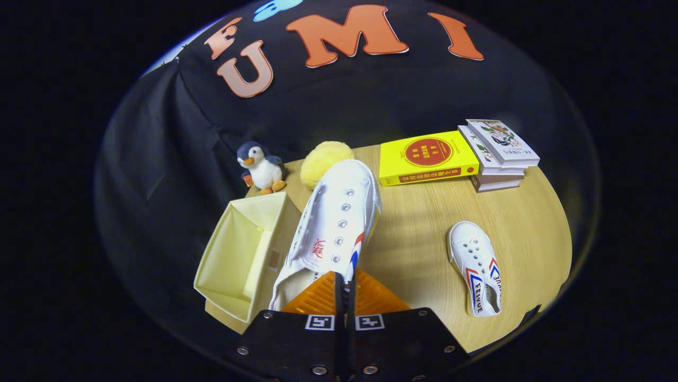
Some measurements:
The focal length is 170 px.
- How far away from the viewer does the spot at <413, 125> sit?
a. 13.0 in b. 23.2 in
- b. 23.2 in
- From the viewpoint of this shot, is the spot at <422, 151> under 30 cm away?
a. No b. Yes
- a. No
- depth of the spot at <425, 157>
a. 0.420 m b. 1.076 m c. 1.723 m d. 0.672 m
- a. 0.420 m
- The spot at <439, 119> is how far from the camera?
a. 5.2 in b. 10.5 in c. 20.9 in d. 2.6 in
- c. 20.9 in
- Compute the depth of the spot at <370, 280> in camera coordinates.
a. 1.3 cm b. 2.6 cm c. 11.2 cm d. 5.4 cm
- c. 11.2 cm
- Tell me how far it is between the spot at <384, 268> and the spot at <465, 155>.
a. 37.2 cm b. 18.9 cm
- a. 37.2 cm
